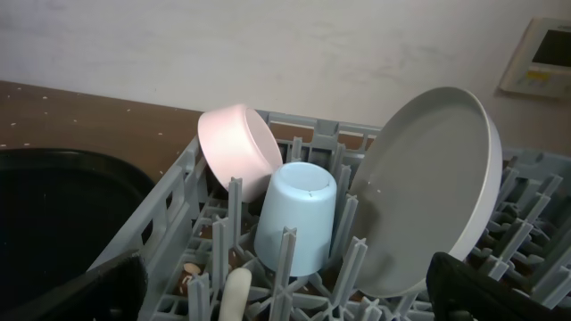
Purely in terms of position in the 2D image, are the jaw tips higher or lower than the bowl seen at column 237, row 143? lower
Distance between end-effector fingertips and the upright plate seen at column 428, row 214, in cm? about 16.9 centimetres
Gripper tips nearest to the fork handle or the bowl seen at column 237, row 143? the fork handle
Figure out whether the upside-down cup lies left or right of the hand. right
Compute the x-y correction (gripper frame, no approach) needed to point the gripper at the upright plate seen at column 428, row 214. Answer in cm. right by 11.1 centimetres / down by 5.9 centimetres
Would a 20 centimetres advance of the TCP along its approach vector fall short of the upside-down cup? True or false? false
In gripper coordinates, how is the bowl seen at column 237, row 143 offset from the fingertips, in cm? left by 4.6 centimetres / down by 3.2 centimetres / forward by 19.4 centimetres
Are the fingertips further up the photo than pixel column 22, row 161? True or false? false
